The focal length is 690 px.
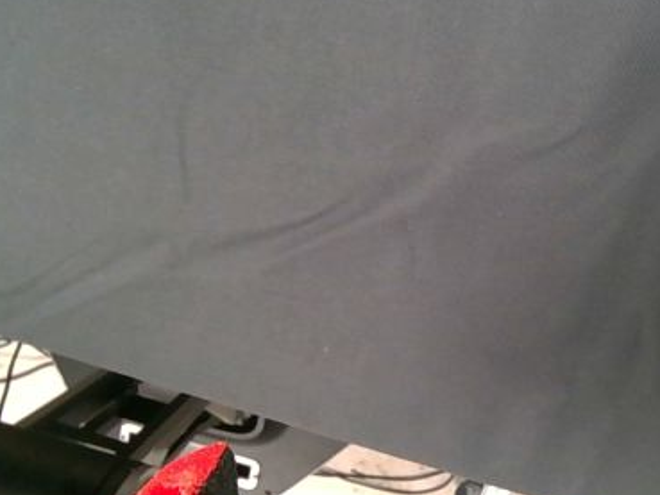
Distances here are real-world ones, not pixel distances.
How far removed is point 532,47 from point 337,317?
0.109 metres

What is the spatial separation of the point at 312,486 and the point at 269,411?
1.330m

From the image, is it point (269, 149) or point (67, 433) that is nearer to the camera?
point (269, 149)

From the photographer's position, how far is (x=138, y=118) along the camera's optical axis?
231 mm

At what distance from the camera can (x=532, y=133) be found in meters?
0.204

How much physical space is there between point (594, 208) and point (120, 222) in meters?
0.158

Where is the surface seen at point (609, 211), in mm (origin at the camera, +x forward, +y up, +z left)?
(207, 11, -87)

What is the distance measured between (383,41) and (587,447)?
0.159 m

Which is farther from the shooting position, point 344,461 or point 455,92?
point 344,461

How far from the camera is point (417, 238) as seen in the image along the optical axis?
0.740 feet

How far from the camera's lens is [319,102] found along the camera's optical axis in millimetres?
216

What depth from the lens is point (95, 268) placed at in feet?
0.842

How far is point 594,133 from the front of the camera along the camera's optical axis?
200 mm

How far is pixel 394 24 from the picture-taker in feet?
0.661

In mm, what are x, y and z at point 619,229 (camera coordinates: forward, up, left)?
(209, 6, -91)

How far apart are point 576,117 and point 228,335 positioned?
142mm

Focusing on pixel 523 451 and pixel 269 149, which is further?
pixel 523 451

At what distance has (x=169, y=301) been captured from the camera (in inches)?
10.05

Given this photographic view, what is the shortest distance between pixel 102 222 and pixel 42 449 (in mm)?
388

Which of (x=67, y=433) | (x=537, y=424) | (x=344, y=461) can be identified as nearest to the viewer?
(x=537, y=424)

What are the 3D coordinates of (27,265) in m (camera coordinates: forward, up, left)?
(0.262, -0.007, 0.108)

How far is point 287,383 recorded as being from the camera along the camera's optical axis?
258mm

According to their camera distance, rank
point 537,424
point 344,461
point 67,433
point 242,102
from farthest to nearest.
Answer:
point 344,461 > point 67,433 > point 537,424 > point 242,102
